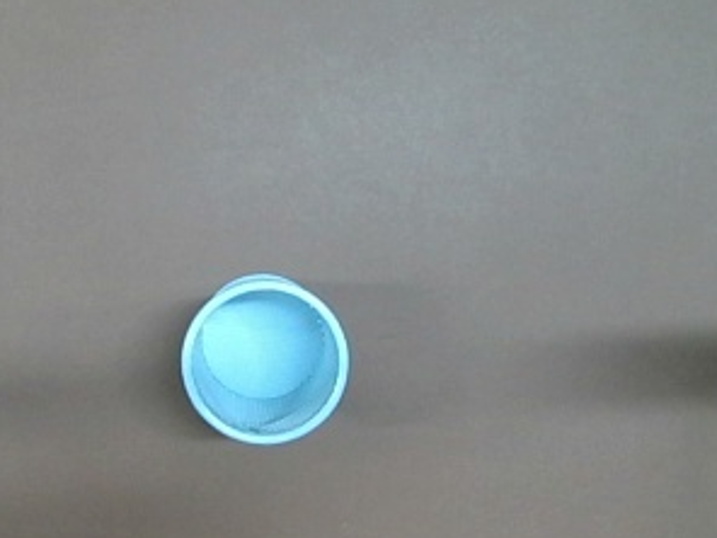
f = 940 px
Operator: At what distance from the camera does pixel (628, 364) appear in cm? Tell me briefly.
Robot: Approximately 62.7 cm.
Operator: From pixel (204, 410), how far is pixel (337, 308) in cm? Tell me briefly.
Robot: ~12.7 cm
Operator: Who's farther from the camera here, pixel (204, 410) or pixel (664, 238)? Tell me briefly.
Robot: Pixel (664, 238) is more distant.
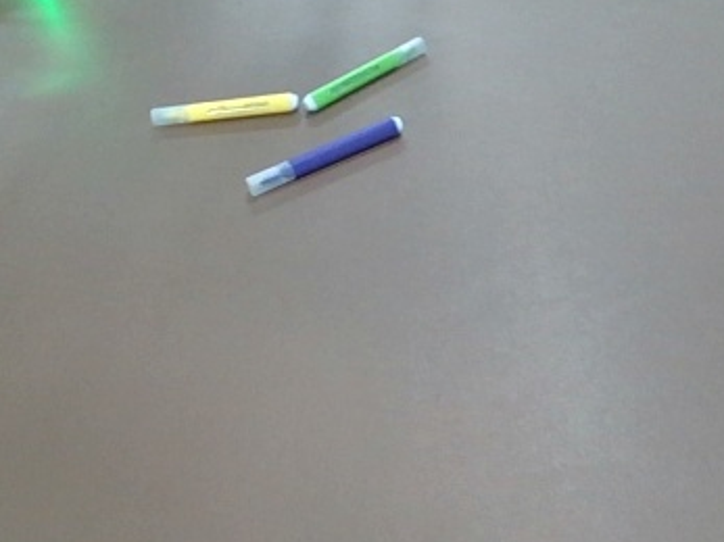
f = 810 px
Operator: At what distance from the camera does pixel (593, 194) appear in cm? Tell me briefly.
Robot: Approximately 56.0 cm.
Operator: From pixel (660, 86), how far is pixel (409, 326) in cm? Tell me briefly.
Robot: ~32.4 cm
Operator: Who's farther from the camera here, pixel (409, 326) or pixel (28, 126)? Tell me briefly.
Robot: Pixel (28, 126) is more distant.
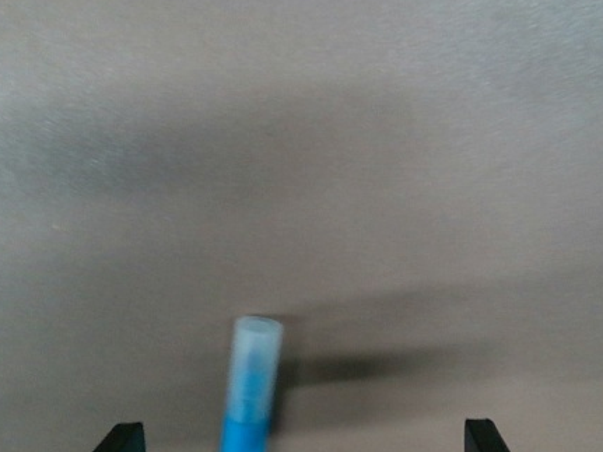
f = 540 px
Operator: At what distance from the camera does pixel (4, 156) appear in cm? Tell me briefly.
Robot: Approximately 18.7 cm.
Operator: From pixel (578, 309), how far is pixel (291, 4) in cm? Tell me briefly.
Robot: ~13.9 cm
